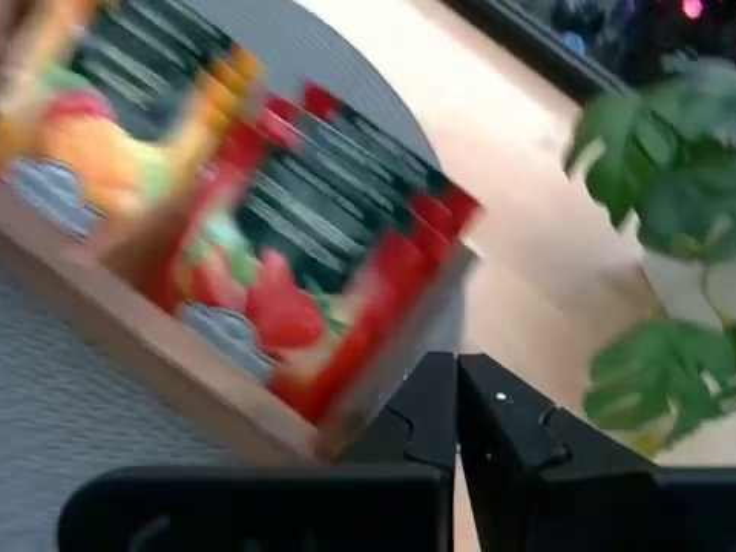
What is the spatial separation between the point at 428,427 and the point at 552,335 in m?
0.183

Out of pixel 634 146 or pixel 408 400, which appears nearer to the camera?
pixel 408 400

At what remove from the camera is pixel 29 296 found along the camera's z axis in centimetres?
17.3

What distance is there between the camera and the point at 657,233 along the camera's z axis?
179mm

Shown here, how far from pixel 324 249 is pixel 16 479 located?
109 mm

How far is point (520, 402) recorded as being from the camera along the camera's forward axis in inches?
2.97

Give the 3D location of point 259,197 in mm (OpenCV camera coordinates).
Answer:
(-32, -23, 150)

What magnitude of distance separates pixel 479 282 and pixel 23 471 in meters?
0.183

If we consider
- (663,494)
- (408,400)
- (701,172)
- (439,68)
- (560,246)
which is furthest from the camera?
(439,68)

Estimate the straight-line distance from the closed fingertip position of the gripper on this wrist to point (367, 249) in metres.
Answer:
0.049

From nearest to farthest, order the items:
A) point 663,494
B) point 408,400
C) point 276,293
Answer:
point 663,494 < point 408,400 < point 276,293

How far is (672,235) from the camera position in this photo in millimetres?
177

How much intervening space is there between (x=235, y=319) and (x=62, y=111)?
0.277 ft

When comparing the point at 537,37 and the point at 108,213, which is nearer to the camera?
the point at 108,213

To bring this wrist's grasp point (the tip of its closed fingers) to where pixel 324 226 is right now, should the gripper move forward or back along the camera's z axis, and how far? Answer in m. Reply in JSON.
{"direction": "forward", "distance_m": 0.039}

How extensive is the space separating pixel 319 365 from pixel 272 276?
2.9 cm

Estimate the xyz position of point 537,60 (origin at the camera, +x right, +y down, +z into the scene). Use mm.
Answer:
(124, -157, 352)

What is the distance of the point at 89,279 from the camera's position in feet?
0.458

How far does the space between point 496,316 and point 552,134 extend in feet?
0.528

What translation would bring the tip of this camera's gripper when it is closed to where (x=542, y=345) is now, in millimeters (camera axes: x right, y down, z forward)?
(63, 14, 119)

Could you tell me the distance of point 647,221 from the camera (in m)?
0.180

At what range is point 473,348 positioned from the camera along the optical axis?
0.704ft

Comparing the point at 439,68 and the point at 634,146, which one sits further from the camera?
the point at 439,68

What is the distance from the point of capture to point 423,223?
146mm

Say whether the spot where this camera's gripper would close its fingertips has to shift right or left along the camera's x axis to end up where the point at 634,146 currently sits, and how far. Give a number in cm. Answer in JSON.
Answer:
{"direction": "right", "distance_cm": 8.8}

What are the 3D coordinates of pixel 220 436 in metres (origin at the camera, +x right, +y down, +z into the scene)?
(-0.048, 0.052, 0.164)

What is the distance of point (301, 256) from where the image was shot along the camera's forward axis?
14.5cm
